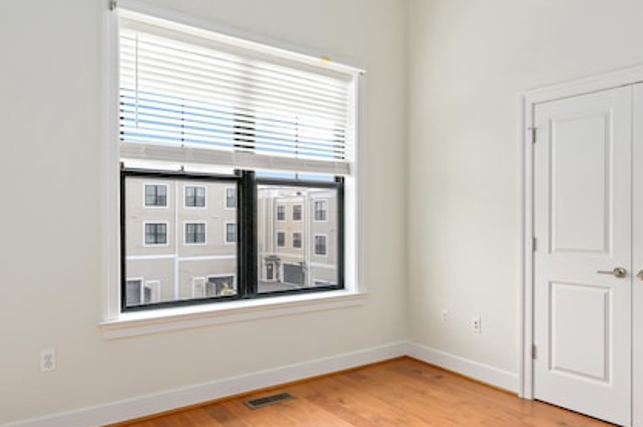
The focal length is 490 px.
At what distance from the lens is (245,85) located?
3.56m

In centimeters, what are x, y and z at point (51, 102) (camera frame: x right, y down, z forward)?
(-152, -62, 278)

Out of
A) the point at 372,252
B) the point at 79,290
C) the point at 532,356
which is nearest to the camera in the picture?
the point at 79,290

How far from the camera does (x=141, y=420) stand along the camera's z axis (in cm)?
303

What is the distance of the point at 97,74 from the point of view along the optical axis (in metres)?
2.92

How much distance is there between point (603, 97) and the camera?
3066mm

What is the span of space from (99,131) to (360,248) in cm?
221

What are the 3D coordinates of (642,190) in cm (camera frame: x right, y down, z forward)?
(192, -14, 288)

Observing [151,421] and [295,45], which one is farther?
[295,45]

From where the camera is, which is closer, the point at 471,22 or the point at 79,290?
the point at 79,290

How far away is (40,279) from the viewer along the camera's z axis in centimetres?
274

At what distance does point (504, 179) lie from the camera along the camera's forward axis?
3652mm

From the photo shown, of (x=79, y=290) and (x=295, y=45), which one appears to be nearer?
(x=79, y=290)

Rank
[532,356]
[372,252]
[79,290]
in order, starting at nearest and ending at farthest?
[79,290]
[532,356]
[372,252]

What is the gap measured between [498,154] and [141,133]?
256 cm

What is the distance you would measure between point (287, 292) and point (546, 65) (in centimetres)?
254

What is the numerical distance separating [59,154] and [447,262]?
2.97 m

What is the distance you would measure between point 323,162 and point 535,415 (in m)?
2.38

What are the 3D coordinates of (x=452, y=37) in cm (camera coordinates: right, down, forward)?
(110, -147, 407)

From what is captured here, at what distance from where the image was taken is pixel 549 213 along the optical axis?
133 inches

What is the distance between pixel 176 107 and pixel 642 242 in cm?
303

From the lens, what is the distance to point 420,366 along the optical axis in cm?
419
